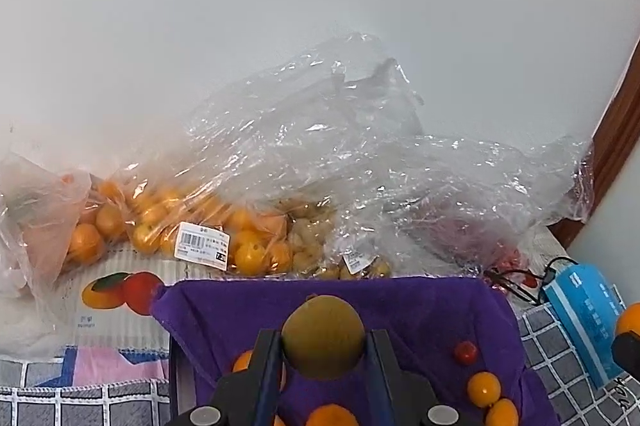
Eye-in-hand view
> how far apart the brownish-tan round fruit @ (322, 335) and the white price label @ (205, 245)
28 cm.
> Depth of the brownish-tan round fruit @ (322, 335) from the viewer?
11 cm.
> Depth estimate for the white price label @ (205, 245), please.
37 cm.
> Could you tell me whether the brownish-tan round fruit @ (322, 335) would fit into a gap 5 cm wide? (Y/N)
Y.
